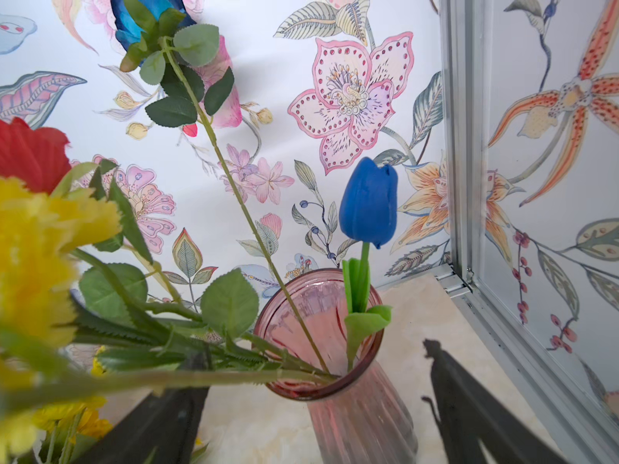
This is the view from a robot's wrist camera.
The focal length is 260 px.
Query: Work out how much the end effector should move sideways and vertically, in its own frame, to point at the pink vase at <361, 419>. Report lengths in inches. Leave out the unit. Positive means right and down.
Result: 1.3, 5.2
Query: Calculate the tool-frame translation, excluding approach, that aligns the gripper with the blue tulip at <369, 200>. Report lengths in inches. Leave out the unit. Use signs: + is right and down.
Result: 1.0, -1.5
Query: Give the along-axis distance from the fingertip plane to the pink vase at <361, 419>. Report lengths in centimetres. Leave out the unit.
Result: 5.5
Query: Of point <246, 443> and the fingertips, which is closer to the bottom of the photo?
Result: point <246, 443>
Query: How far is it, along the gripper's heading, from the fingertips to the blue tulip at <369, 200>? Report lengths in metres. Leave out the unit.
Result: 0.064
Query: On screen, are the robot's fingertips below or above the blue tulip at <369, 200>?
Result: below
